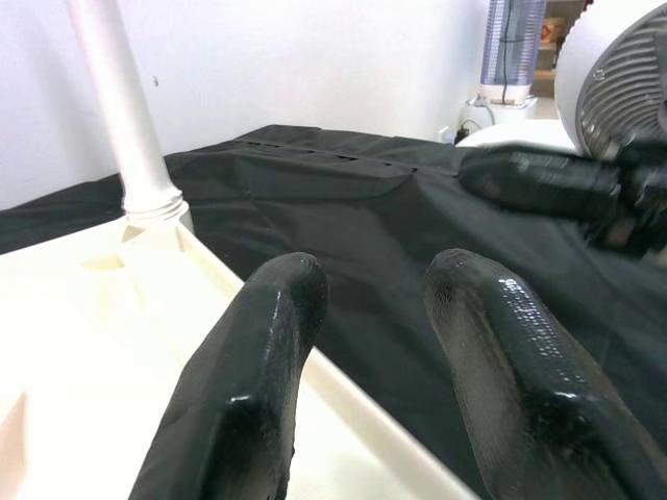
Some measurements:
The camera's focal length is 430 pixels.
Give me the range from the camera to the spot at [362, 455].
The depth is 19.6cm.
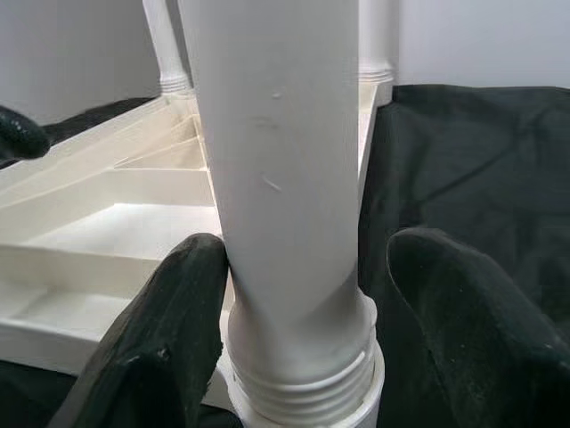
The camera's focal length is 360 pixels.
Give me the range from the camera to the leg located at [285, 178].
The depth is 7.3cm.
